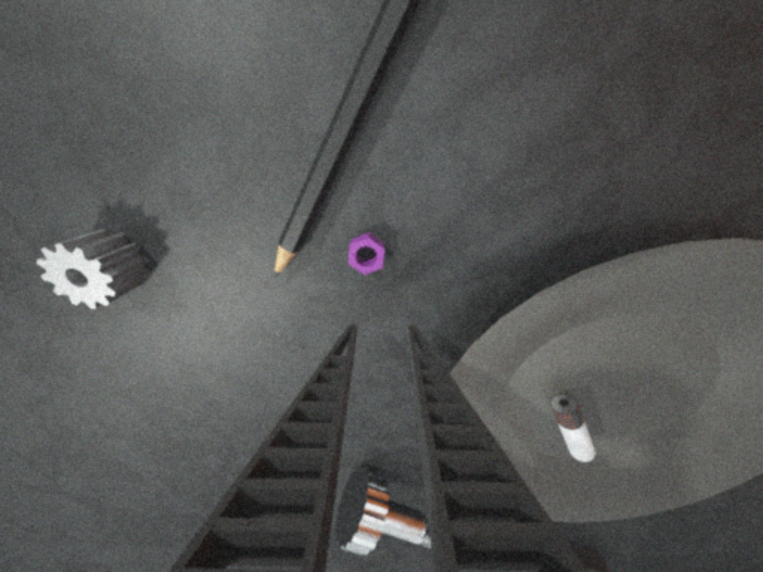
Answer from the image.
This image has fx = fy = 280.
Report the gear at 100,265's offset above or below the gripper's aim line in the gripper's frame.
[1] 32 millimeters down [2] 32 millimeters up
2

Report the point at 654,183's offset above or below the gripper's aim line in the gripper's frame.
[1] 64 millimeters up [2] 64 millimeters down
1

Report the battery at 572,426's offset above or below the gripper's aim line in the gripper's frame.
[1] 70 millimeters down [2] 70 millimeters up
1

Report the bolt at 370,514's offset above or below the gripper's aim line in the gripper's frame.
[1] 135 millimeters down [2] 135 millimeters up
1

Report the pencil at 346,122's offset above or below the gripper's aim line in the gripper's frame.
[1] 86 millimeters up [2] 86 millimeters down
1

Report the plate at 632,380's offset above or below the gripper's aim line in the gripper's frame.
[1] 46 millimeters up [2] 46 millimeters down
2

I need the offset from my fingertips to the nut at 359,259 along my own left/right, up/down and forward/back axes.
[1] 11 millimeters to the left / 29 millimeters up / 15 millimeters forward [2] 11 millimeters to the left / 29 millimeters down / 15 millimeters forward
1

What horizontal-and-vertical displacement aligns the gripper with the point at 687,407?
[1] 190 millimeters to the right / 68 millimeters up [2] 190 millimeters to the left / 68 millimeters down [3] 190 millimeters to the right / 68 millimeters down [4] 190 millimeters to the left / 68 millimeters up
3

